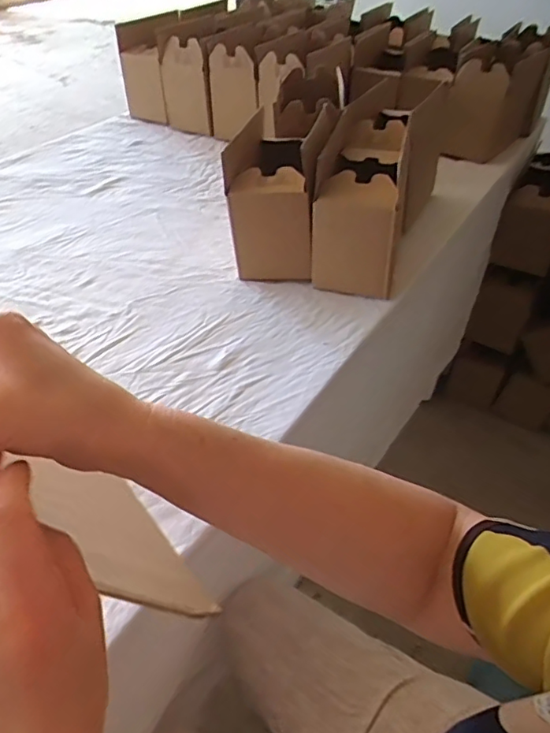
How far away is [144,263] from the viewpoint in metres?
0.823

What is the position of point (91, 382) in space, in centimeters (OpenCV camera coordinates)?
(-9.0, 0.8, 26.7)

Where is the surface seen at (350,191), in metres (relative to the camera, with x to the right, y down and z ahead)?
(0.095, -0.220, 0.684)

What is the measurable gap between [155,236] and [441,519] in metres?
0.698

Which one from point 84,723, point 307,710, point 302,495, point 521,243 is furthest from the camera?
point 521,243

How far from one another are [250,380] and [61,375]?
381mm

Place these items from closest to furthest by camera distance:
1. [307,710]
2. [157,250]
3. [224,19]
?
1. [307,710]
2. [157,250]
3. [224,19]

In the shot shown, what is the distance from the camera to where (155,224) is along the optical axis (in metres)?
0.921

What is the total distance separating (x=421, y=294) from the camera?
4.099ft

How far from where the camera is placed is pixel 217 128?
48.15 inches

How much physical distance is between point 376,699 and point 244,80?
1.101 metres

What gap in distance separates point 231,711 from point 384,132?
104.1cm

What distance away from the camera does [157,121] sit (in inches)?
50.01

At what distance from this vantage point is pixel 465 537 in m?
0.336

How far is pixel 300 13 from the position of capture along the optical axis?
4.717 feet

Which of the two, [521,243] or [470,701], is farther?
[521,243]

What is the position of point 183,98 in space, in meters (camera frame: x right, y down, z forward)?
(-0.206, -0.601, 1.218)

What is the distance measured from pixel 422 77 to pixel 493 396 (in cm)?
83.5

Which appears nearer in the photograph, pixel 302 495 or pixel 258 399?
pixel 302 495

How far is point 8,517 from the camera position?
221 mm

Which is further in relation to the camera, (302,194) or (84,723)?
(302,194)

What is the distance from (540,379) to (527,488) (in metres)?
0.280

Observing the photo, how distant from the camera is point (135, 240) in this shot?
87.9 cm
